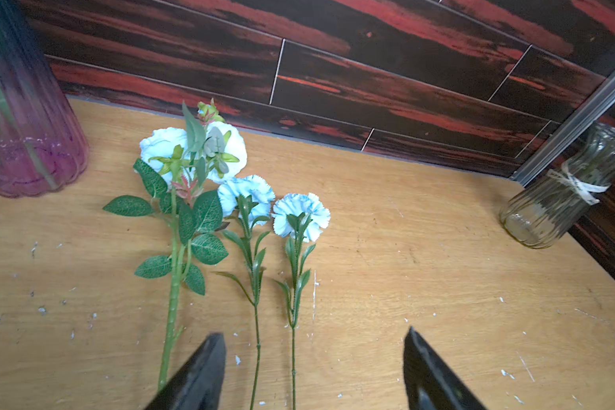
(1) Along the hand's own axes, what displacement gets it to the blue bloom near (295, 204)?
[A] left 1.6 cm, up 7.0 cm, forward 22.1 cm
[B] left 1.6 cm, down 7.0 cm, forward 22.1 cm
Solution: B
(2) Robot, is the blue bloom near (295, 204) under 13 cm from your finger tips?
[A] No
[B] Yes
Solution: A
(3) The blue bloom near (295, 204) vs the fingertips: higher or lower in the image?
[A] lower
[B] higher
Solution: B
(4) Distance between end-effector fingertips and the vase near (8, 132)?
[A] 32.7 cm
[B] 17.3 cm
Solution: A
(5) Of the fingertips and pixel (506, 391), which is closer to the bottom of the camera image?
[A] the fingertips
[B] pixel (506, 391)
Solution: B
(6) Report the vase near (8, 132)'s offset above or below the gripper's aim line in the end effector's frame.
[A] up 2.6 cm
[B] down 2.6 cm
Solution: A
